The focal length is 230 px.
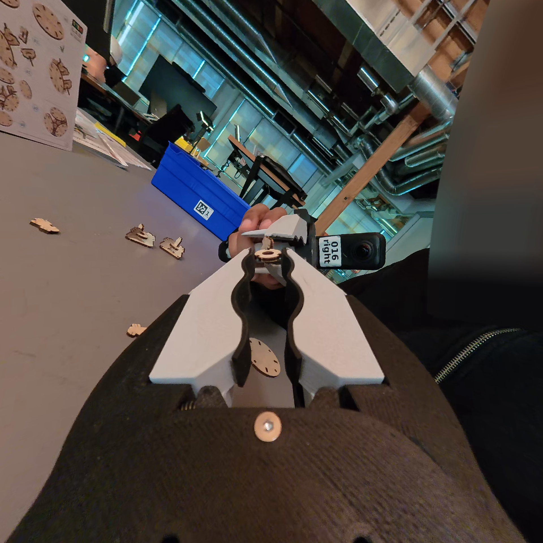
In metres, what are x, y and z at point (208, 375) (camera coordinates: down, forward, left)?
(0.030, 0.065, 0.018)

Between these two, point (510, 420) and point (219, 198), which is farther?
point (219, 198)

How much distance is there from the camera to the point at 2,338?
4.44 inches

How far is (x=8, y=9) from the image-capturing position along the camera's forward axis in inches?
9.29

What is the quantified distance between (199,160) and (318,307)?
479.1cm

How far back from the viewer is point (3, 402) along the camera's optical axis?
0.096 m

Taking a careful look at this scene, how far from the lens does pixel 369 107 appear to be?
365.6 centimetres

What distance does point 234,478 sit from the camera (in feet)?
0.141

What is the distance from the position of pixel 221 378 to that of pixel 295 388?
9.05 inches

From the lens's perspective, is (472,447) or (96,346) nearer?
(96,346)

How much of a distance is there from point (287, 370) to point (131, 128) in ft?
11.144

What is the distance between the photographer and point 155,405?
2.26 inches

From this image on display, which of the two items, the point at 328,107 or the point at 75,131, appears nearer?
the point at 75,131

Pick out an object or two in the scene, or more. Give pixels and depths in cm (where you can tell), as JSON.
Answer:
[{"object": "small wooden gear ring", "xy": [267, 254]}, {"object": "worktop", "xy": [73, 279], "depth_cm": 16.9}]

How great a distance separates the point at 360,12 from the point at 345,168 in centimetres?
261.6

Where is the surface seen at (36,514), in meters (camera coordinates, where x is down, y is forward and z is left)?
(0.045, 0.042, 0.043)

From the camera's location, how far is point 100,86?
178.5 centimetres

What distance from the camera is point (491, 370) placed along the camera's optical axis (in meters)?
0.197
